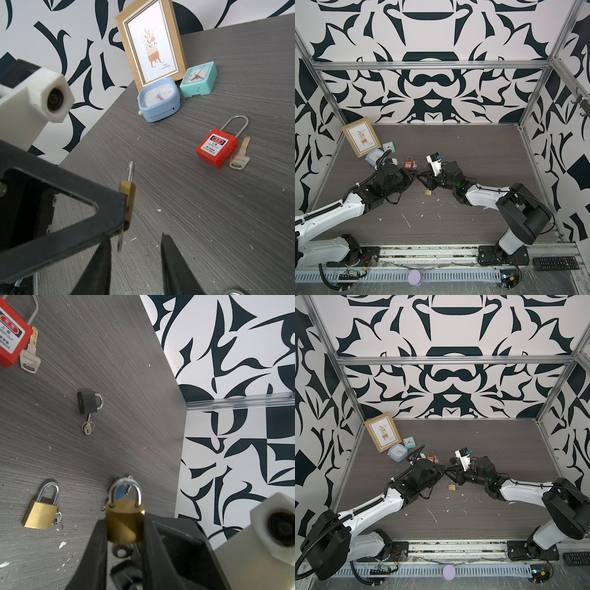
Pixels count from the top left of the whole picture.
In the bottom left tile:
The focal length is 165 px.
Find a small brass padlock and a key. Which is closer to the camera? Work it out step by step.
Small brass padlock: pixel (125, 512), depth ≈ 8.6 cm
Key: pixel (88, 427), depth ≈ 27.1 cm
Comparison: 8.6 < 27.1
Closer: small brass padlock
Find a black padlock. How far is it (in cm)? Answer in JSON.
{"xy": [87, 405], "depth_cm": 25.7}
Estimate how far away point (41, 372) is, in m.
0.208
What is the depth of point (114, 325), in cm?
33.1
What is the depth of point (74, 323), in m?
0.250
